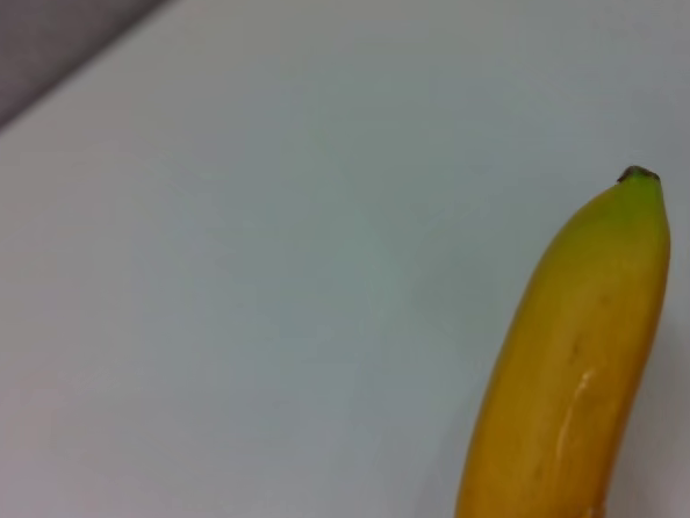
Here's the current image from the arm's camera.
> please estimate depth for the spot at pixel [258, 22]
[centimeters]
47 centimeters
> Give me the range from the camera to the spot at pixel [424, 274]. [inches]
13 inches
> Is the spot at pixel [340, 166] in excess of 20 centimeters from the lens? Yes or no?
Yes
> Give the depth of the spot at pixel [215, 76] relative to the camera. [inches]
18 inches
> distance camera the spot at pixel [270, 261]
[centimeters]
37 centimeters
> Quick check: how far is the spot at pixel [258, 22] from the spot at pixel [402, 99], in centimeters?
14 centimeters
